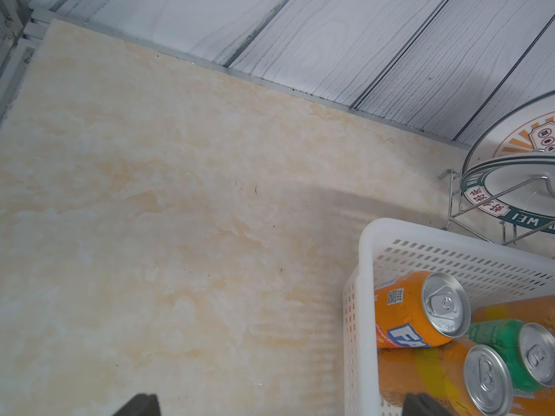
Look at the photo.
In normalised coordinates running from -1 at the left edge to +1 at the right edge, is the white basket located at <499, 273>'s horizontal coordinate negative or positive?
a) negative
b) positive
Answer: b
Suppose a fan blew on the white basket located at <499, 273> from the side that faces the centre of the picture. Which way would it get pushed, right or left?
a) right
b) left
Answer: a
